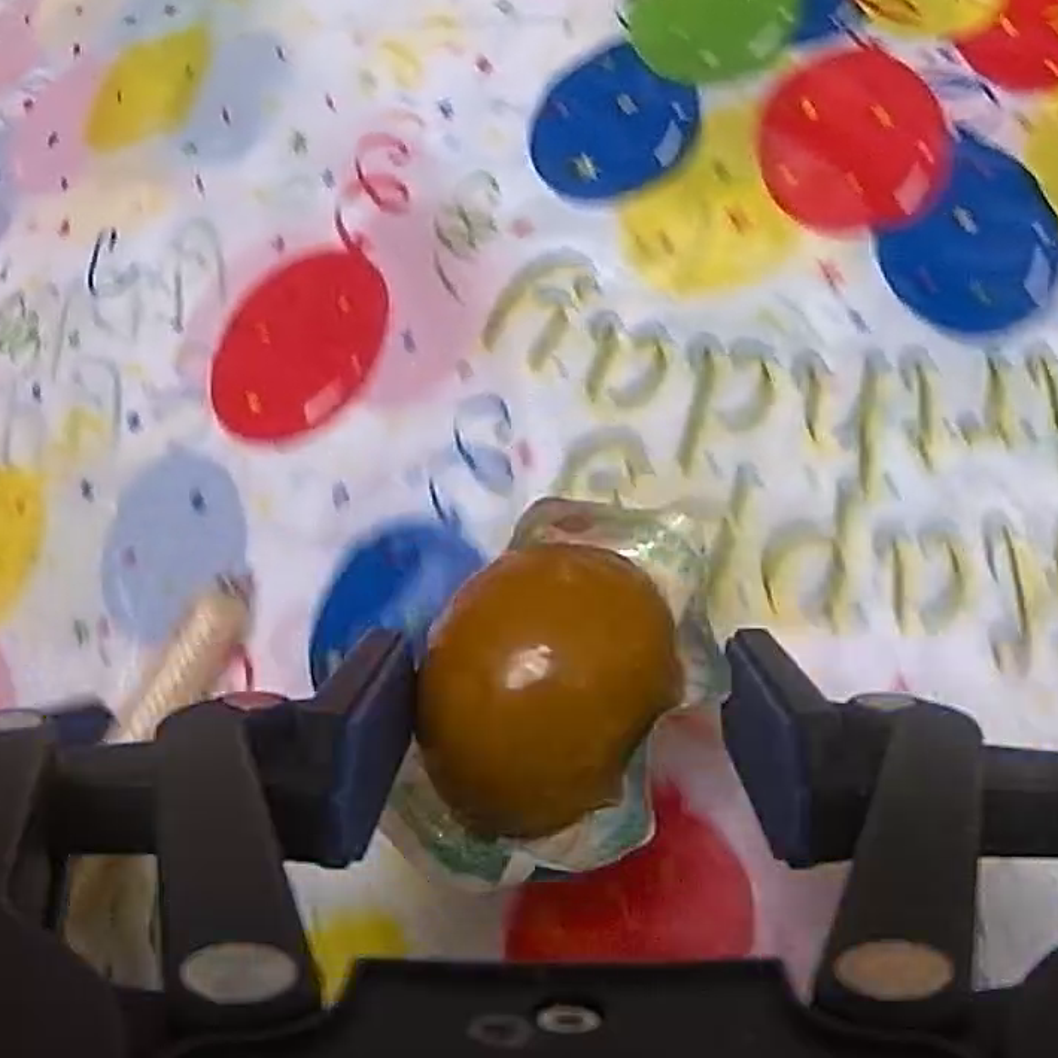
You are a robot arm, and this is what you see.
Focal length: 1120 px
**Question:** Which is further into the scene, the brown egg at pixel [549, 668] or the balloon-print birthday cloth at pixel [912, 170]? Reply in plain English.
**Answer:** For the brown egg at pixel [549, 668] versus the balloon-print birthday cloth at pixel [912, 170], the deeper object is the balloon-print birthday cloth.

**Question:** Exceeds 60 millimetres in width: the brown egg at pixel [549, 668]?
**Answer:** no

**Question:** how far apart the balloon-print birthday cloth at pixel [912, 170] and the brown egg at pixel [549, 668]
Reply in plain English.
**Answer:** A string stretched from the balloon-print birthday cloth at pixel [912, 170] to the brown egg at pixel [549, 668] would measure 154 millimetres.

